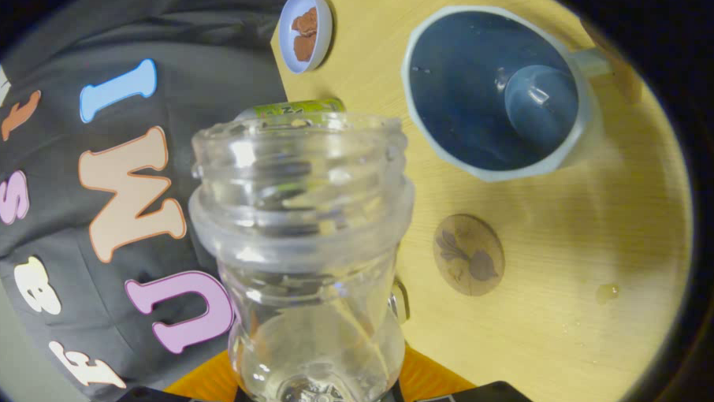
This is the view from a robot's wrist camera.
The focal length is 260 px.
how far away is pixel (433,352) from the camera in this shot 0.295 m
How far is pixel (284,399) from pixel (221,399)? 0.025 m
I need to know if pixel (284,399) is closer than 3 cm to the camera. No
